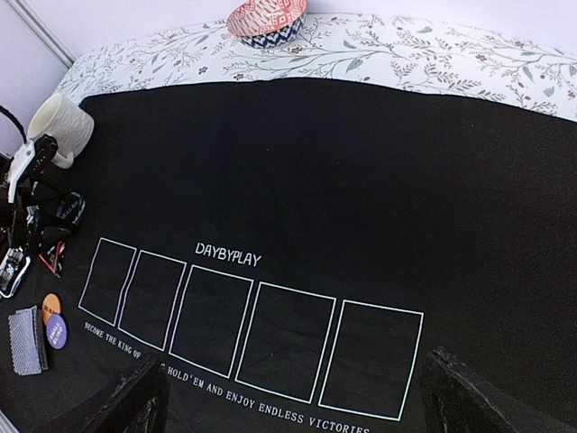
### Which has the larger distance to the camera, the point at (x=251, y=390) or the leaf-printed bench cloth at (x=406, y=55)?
The leaf-printed bench cloth at (x=406, y=55)

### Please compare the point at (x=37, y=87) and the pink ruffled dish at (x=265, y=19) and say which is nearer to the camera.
The pink ruffled dish at (x=265, y=19)

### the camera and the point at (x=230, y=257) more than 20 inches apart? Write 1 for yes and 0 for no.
0

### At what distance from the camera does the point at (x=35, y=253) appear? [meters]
0.304 meters

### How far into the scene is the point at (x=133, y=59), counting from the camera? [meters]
0.503 meters

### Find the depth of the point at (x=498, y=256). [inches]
9.2 inches

